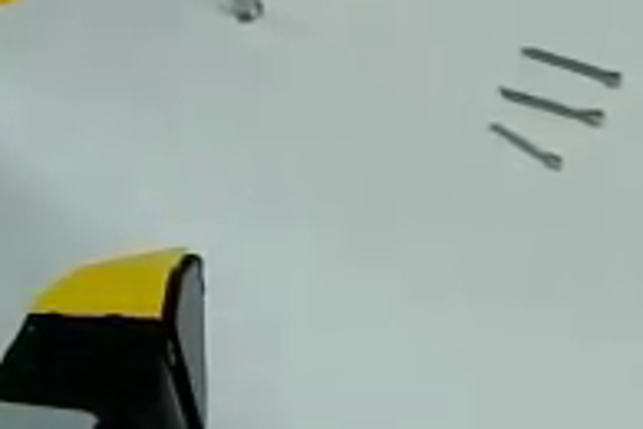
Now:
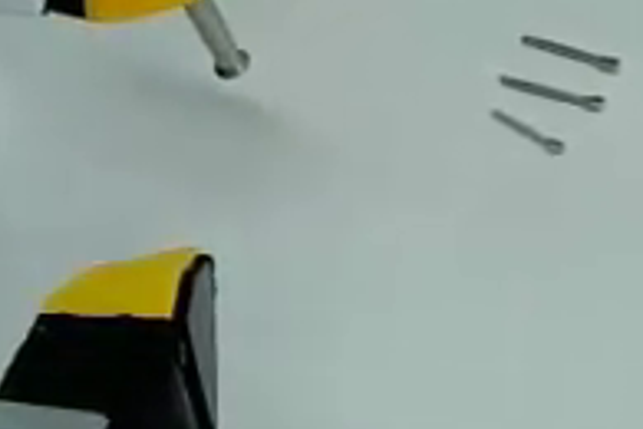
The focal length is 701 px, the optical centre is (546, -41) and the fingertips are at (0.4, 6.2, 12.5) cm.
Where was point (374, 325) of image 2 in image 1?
[368, 336]
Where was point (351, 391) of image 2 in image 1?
[342, 401]
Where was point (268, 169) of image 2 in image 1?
[270, 174]
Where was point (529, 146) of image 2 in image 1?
[527, 160]
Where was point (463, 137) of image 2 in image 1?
[463, 148]
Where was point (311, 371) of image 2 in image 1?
[304, 379]
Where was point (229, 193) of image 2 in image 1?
[228, 199]
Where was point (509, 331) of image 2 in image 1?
[503, 346]
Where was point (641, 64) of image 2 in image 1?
out of view
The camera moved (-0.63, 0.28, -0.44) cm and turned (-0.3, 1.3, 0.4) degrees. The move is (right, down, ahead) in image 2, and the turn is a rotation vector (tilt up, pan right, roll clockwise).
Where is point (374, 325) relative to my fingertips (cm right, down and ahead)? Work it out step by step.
In image 1: (368, 336)
Lens distortion: too large to triangulate
Estimated depth ≈ 22.9 cm
Right of the camera ≈ -6.4 cm
Down from the camera ≈ 13.5 cm
Offset = (right, down, depth) − fingertips = (-6.4, 13.5, 22.9) − (0.4, 6.2, 12.5) = (-6.8, 7.3, 10.4) cm
Between the fingers? no
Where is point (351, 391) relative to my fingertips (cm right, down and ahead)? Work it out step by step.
In image 1: (342, 401)
Lens distortion: too large to triangulate
Estimated depth ≈ 20.6 cm
Right of the camera ≈ -6.9 cm
Down from the camera ≈ 15.2 cm
Offset = (right, down, depth) − fingertips = (-6.9, 15.2, 20.6) − (0.4, 6.2, 12.5) = (-7.3, 9.0, 8.1) cm
Between the fingers? no
